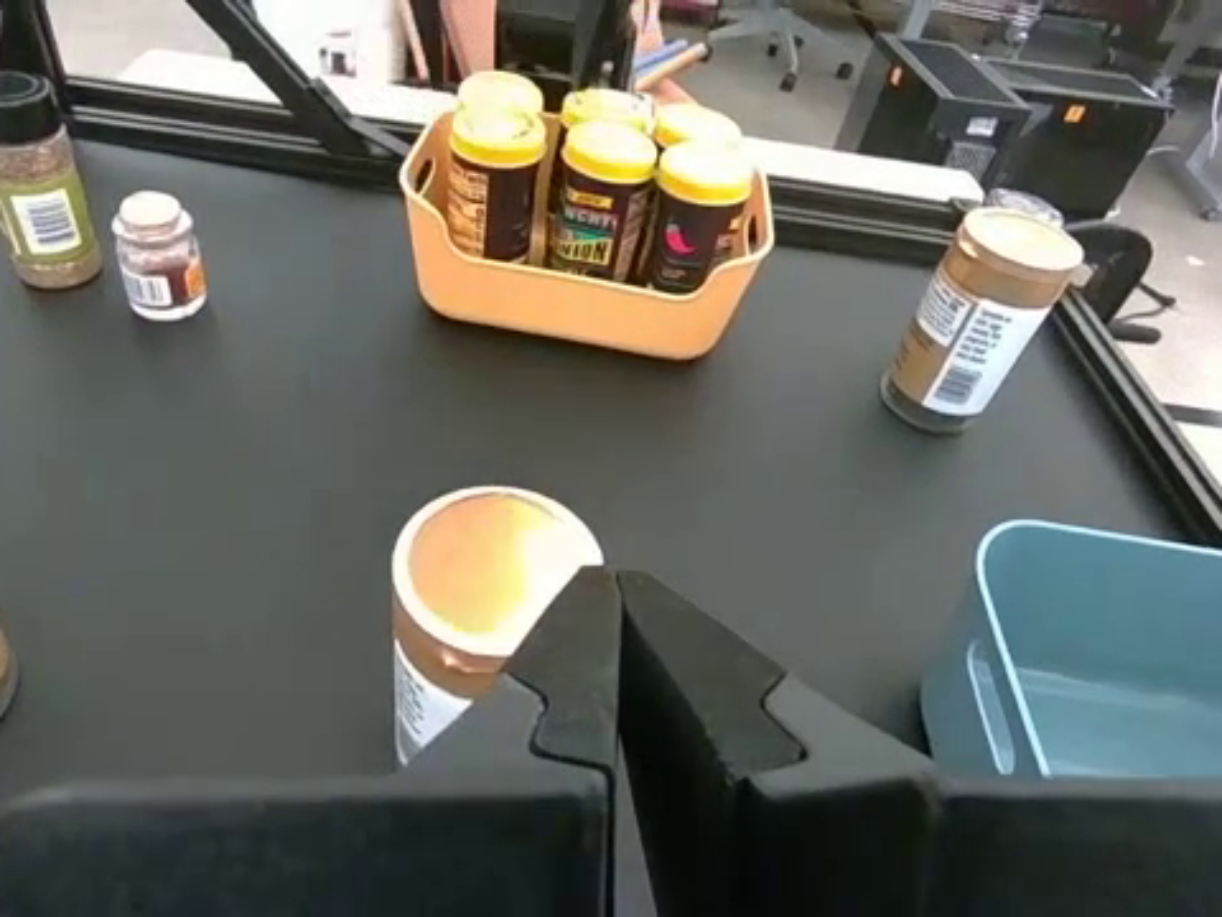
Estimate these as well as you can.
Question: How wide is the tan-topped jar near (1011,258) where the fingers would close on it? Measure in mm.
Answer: 57 mm

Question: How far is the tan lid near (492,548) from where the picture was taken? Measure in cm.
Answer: 22.8 cm

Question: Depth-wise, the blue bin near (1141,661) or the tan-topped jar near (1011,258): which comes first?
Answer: the blue bin

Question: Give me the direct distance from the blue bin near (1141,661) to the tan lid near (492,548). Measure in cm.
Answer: 29.4 cm

